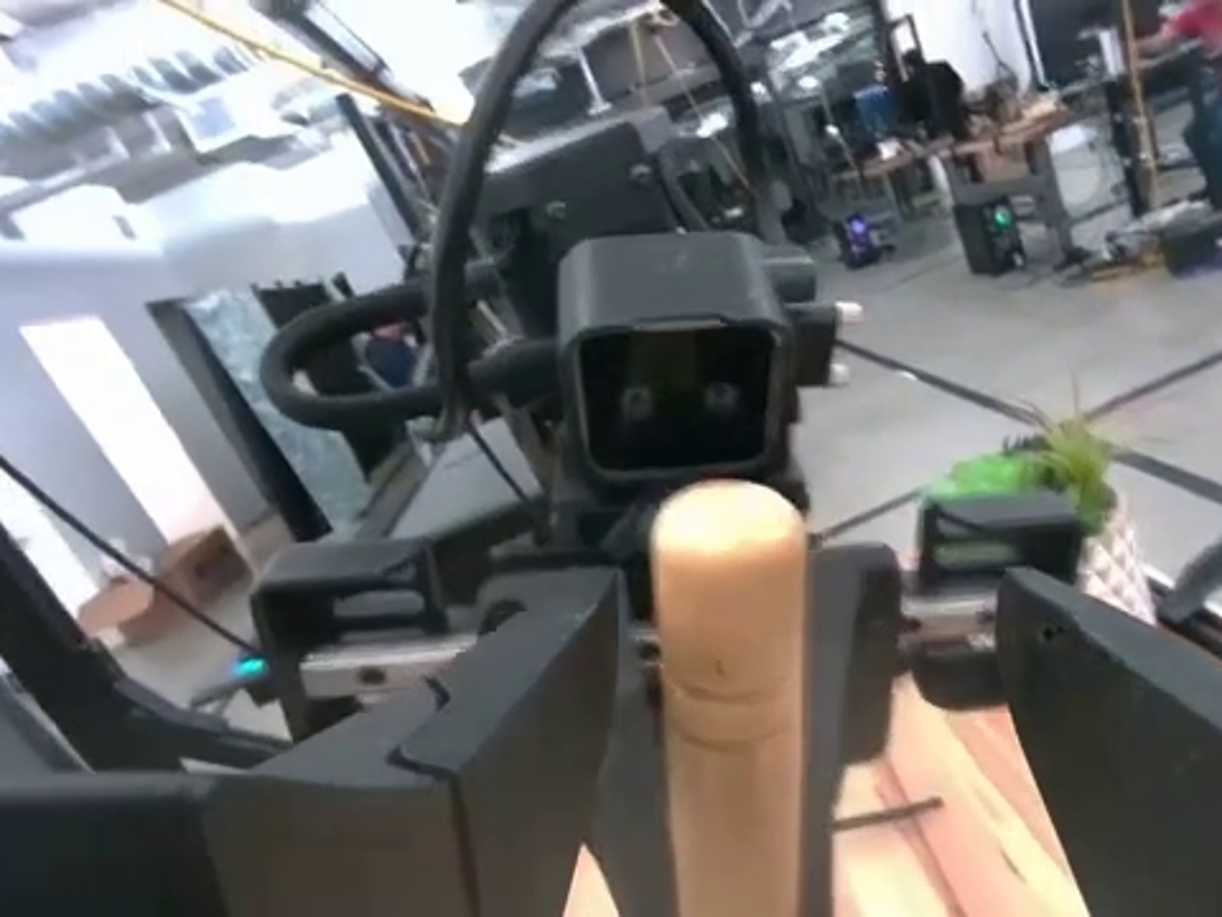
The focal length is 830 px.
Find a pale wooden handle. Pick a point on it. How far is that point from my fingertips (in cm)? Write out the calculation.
Where the fingertips would meet: pixel (814, 605), depth ≈ 10.9 cm
Pale wooden handle: pixel (726, 533), depth ≈ 8.8 cm
Ahead = object depth − fingertip depth = 8.8 − 10.9 = -2.1 cm
Right of the fingertips ≈ -1.1 cm
Down from the fingertips ≈ -1.1 cm
Total distance = √(ahead² + right² + down²) = √((-2.1)² + (-1.1)² + (-1.1)²) = 2.6 cm
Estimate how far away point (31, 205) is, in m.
4.516
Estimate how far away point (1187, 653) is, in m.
0.080
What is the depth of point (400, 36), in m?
3.916
